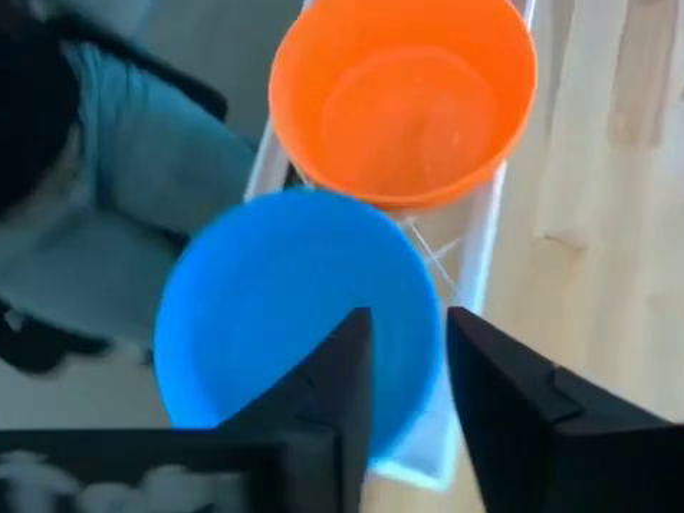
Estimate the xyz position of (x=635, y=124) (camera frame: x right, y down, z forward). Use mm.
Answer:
(246, -111, 372)

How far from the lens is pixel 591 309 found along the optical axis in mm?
349

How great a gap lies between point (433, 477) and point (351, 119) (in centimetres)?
18.4

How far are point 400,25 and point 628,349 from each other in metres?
0.28

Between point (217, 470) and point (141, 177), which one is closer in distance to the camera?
point (217, 470)

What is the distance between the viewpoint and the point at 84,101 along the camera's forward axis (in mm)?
677

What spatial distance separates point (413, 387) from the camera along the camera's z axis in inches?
7.06

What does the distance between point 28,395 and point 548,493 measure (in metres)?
1.37

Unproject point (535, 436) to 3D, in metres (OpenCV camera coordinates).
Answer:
(0.028, 0.026, 0.065)

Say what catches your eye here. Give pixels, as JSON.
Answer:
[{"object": "white wire lattice tray", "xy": [476, 256]}]

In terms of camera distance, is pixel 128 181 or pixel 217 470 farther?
pixel 128 181

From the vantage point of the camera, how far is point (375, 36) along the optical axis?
247mm

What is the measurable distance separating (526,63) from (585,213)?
0.692ft

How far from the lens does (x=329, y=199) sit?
0.656 feet

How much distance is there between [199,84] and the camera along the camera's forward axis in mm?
826

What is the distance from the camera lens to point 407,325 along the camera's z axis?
19.2 centimetres

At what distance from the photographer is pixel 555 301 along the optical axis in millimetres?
357

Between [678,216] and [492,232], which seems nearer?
[492,232]
